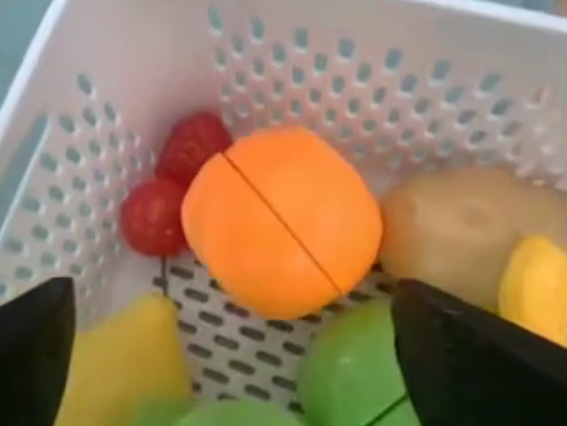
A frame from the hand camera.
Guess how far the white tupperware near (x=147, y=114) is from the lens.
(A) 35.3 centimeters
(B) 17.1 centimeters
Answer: B
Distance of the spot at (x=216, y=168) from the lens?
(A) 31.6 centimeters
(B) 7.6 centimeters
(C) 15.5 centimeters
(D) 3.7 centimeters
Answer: C
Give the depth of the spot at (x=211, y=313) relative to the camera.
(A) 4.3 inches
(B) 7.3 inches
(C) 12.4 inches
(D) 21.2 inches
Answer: B
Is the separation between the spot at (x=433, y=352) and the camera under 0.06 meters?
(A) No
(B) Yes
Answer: A
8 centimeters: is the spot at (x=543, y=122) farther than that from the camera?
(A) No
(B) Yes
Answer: B
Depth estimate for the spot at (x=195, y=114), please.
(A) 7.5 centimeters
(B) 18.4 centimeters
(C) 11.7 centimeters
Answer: B
